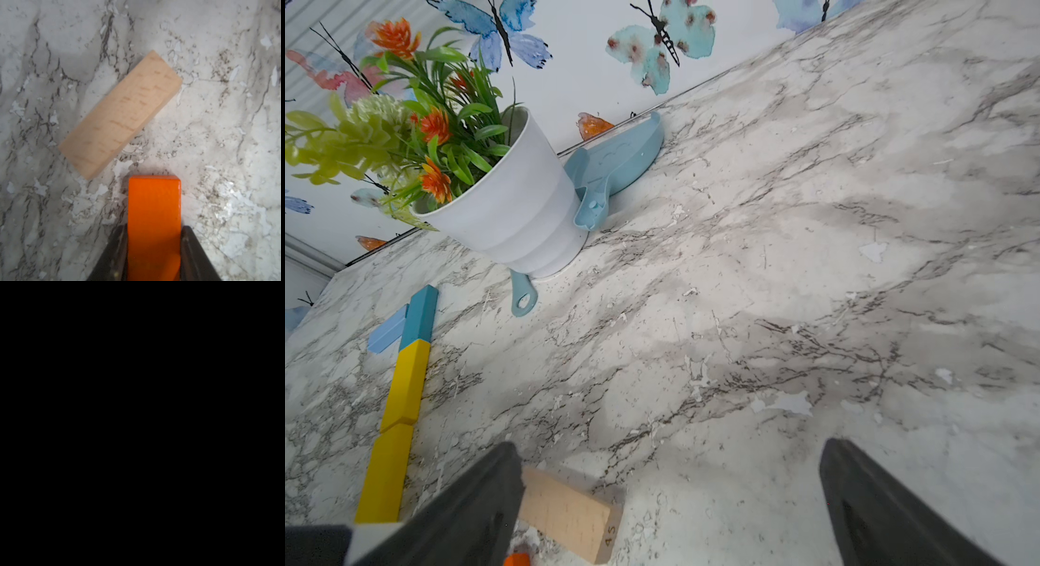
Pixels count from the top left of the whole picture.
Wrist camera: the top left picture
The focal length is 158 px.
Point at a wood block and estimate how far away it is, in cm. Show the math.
Location: (120, 114)
Endpoints: (102, 98), (137, 132)
Apparent span = √((137 − 102)² + (132 − 98)²) = 49 px
Physical span ≈ 2.7 cm
Depth = focal length × physical span / apparent span = 158 × 2.7 / 49 = 8.7 cm
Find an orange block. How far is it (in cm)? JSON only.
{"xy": [154, 202], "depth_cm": 8.3}
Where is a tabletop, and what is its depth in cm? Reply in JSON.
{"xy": [264, 122], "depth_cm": 10.2}
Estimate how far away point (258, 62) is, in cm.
10.3
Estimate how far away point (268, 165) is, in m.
0.100
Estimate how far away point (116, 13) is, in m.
0.108
